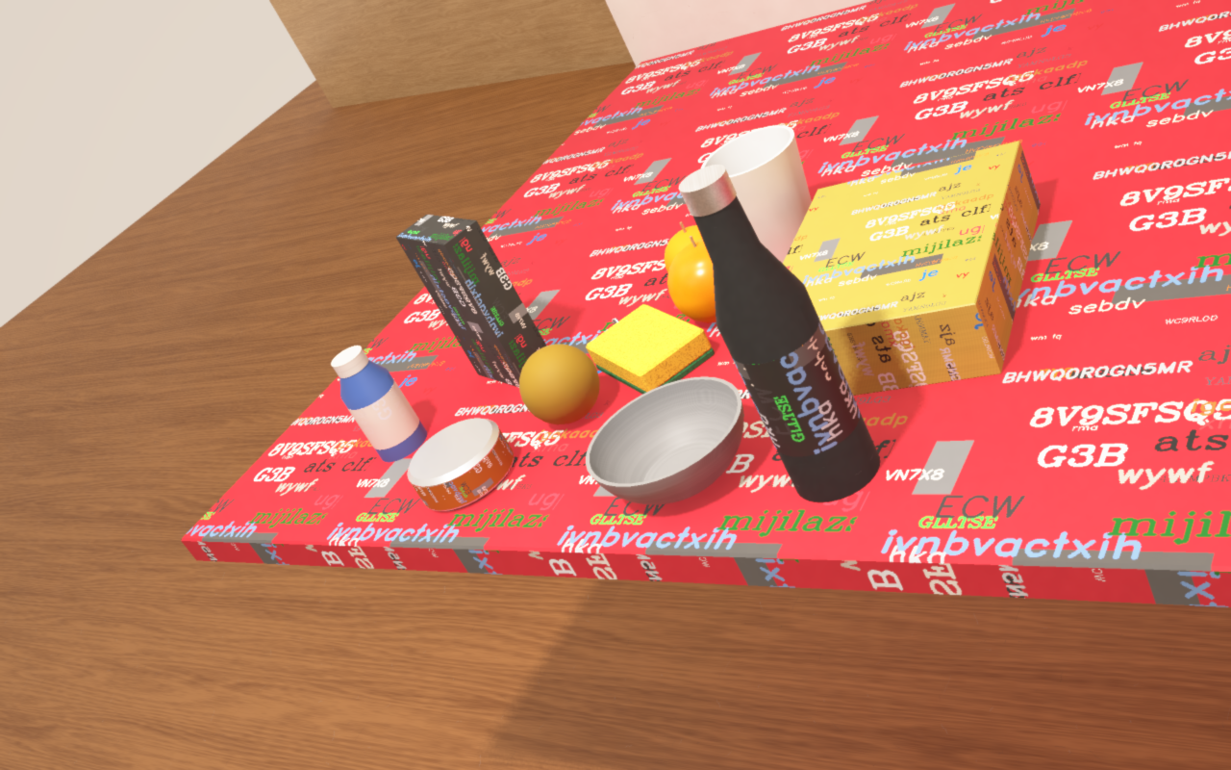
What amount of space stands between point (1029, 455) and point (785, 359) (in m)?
0.162

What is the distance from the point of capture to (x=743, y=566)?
0.864m

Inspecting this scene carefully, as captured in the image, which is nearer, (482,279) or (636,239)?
(482,279)

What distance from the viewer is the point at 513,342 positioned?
1.167m

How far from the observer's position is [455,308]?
1189 mm

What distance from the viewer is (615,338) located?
44.63 inches

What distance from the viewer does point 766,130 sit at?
46.22 inches

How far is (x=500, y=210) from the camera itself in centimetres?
161.9

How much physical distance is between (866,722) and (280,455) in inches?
30.88

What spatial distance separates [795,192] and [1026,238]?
21.5 centimetres

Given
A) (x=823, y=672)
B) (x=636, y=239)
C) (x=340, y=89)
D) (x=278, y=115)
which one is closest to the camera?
(x=636, y=239)

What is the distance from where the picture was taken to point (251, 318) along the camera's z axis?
3.940m

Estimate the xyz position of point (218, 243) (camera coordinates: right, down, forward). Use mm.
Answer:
(-1445, -513, 4807)

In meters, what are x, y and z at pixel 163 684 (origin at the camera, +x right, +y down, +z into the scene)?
(-0.829, 0.550, 2.422)

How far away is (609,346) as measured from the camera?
1.125 meters

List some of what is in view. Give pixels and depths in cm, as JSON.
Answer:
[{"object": "bowl", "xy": [668, 442], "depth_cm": 99.2}, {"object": "box", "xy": [920, 268], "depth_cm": 93.5}]

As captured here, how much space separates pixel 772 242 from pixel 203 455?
2.390 meters

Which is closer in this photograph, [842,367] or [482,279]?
[842,367]
